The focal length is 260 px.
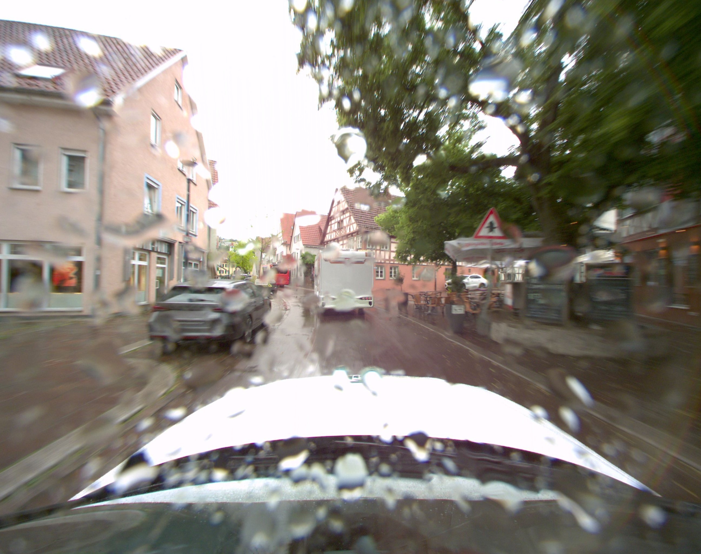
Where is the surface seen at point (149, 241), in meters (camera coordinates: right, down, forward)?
(-8.02, -1.31, 10.23)

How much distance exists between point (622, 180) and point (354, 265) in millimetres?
7715

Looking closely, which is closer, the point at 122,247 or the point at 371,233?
the point at 122,247

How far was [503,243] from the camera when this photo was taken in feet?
24.7

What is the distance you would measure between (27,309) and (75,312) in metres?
1.29

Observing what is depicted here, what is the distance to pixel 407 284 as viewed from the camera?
991 inches

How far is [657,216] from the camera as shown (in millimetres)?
9168

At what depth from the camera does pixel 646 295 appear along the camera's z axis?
9.85m

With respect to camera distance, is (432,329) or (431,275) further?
(431,275)

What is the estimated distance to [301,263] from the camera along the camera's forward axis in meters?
35.8

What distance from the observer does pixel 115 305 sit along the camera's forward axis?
8424mm

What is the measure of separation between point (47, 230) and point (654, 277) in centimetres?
1995

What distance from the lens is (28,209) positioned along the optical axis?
7.71 m

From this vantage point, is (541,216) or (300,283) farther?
(300,283)

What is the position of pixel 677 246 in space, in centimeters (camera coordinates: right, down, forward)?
(1033, -91, 842)

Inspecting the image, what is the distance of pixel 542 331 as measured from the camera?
16.8 feet

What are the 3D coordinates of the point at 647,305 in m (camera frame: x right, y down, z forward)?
(10.75, 1.09, 9.65)

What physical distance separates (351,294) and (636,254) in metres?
11.3

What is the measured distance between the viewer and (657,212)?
913 centimetres

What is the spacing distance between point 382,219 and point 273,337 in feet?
37.4

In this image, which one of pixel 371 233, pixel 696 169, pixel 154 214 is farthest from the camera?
pixel 371 233

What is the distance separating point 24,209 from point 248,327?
8.00 m

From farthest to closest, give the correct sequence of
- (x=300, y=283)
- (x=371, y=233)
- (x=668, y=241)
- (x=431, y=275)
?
1. (x=300, y=283)
2. (x=431, y=275)
3. (x=371, y=233)
4. (x=668, y=241)
